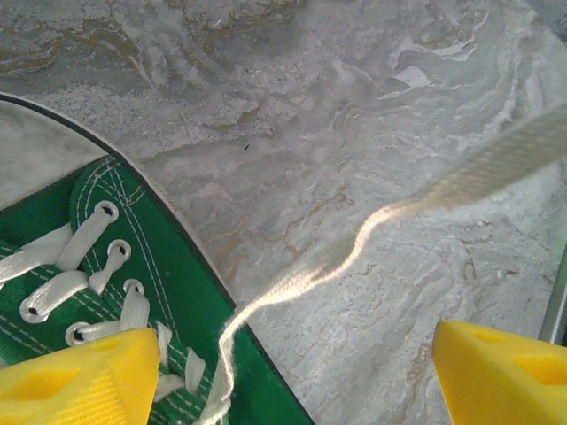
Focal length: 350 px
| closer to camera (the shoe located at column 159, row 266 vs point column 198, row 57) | The shoe located at column 159, row 266. |
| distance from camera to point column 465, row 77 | 31.0 centimetres. |
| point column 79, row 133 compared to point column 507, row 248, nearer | Point column 79, row 133. |
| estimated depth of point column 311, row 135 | 23.2 centimetres. |
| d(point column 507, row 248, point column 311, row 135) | 18.3 centimetres. |
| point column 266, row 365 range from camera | 15.6 centimetres. |
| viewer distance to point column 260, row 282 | 19.4 centimetres. |
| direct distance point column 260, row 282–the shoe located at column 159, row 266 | 6.2 centimetres. |
